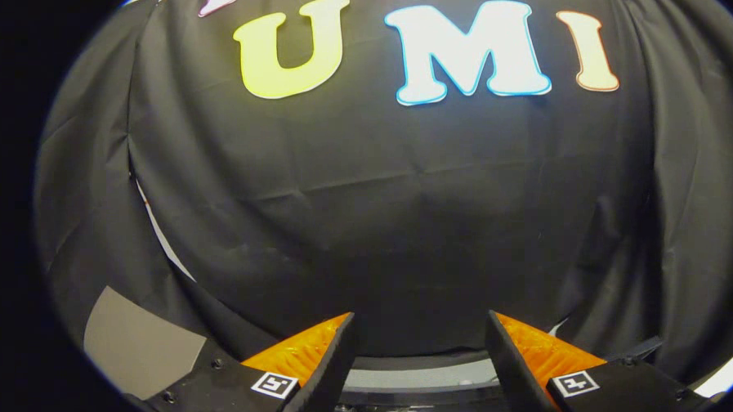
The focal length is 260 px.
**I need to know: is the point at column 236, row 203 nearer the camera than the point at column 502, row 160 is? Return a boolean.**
false

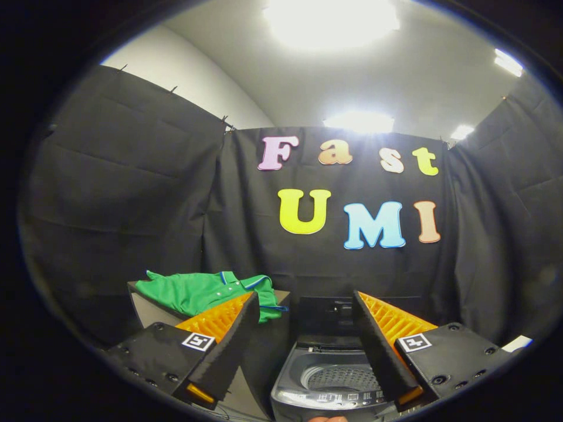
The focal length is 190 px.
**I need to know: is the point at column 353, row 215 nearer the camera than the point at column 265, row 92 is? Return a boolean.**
true

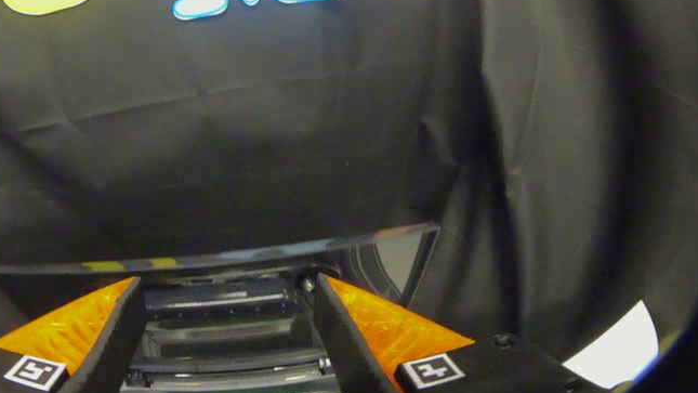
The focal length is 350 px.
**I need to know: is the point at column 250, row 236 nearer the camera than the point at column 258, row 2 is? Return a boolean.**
false

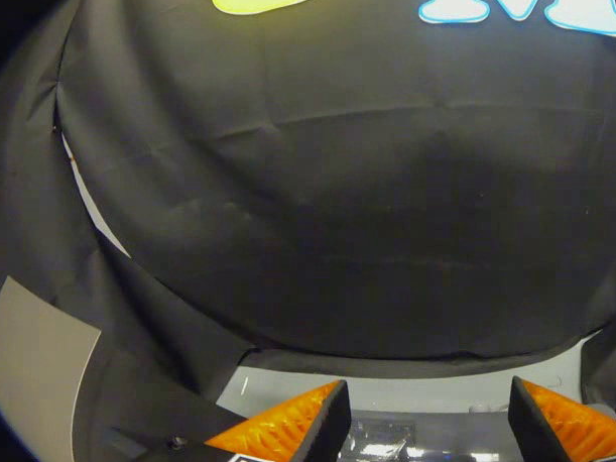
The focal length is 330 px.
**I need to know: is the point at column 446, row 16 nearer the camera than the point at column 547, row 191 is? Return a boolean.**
true

